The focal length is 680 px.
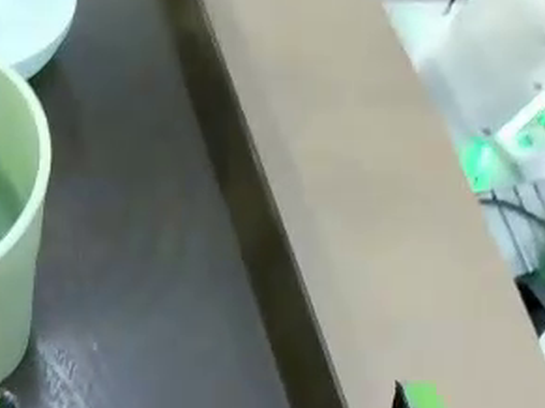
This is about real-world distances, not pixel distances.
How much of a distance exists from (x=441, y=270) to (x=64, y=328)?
22.8cm

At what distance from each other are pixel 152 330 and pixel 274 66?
8.03 inches

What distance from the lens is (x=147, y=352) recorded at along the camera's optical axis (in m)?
0.331

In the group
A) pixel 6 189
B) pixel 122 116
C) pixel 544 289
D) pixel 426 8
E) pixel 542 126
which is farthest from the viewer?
pixel 426 8

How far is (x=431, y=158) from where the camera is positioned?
1.492 feet

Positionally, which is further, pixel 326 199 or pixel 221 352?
pixel 326 199

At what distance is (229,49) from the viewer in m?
0.448

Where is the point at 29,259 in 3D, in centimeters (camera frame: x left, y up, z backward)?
(7.5, -1.7, -19.9)

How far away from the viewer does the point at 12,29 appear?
0.338 metres

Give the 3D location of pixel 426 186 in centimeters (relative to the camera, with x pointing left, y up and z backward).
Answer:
(-10.2, 1.2, -44.2)

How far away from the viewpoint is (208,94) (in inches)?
15.91

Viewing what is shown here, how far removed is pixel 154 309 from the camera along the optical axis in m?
0.343

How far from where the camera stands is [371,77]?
1.554 feet

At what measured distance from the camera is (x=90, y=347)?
323 millimetres

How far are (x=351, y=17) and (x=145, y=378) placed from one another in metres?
0.311

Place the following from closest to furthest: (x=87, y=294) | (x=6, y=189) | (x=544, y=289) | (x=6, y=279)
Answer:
(x=6, y=279) → (x=6, y=189) → (x=87, y=294) → (x=544, y=289)

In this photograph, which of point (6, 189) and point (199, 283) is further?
point (199, 283)

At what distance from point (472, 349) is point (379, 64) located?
0.700 ft

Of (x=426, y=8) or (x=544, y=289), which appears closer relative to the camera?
(x=544, y=289)

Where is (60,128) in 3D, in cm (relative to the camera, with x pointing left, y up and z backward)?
(12.2, 4.4, -37.7)

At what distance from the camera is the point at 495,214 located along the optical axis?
0.646 metres

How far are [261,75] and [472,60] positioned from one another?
0.934 ft

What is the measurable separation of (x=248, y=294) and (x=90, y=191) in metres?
0.103
